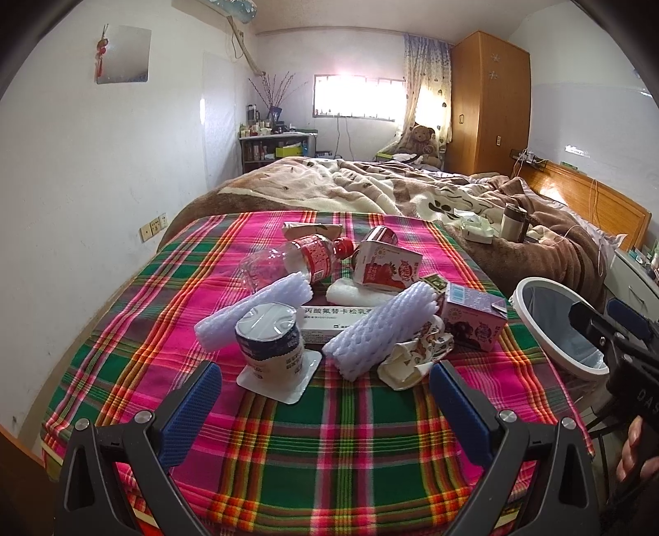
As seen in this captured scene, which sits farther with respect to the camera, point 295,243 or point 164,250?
point 164,250

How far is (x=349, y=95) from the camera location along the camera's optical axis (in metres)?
2.104

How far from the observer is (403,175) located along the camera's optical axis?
137.9 cm

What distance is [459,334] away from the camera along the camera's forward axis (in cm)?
23.6

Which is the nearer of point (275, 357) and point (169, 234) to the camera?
point (275, 357)

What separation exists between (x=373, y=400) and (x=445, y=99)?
2.923m

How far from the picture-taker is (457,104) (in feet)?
5.820

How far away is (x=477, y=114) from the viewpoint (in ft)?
4.762

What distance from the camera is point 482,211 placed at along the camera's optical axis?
0.826 m

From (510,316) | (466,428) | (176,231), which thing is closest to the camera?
(466,428)

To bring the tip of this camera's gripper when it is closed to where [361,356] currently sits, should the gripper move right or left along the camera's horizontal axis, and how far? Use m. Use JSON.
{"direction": "right", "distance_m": 0.028}

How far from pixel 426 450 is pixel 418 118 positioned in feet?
9.331

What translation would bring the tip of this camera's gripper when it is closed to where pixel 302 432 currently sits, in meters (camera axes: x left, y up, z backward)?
(0.018, -0.071, -0.036)

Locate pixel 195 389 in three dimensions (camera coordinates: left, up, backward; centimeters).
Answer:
(5.0, -3.8, -8.2)

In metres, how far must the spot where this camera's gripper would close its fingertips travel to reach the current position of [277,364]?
0.066

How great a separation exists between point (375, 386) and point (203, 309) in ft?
0.692

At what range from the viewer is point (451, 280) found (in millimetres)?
342

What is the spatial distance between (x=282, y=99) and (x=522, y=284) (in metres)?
2.857

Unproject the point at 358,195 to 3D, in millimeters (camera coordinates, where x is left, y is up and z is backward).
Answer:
(-106, 316, -808)

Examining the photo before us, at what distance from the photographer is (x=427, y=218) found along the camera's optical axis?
2.421ft

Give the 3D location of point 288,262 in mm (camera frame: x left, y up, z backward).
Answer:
(45, 32, -286)

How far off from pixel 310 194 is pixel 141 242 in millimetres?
1031

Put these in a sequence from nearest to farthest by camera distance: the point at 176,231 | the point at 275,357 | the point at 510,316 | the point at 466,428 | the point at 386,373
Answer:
the point at 466,428 < the point at 275,357 < the point at 386,373 < the point at 510,316 < the point at 176,231

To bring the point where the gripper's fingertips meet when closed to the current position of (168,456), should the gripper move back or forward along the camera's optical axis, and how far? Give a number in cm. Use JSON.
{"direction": "back", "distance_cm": 7.5}

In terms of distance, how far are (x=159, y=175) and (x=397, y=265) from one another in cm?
153.7

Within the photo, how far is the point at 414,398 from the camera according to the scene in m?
0.191
